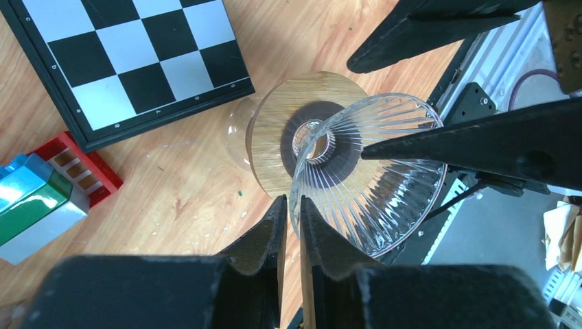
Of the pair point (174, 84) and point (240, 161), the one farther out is point (240, 161).
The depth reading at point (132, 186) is 30 centimetres.
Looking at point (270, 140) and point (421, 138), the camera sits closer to point (421, 138).
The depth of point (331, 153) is 20 centimetres.
